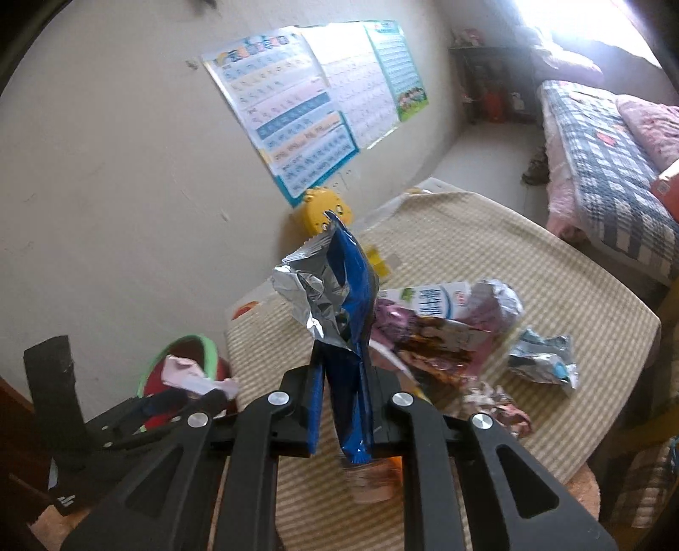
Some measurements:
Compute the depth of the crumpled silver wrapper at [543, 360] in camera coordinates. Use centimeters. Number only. 18.4
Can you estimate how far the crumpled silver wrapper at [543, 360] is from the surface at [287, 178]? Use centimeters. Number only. 79.0
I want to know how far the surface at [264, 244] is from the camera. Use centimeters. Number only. 76.8
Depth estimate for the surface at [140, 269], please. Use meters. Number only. 0.511
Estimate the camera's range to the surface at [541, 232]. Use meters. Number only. 0.311
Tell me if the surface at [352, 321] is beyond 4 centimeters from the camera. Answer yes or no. yes
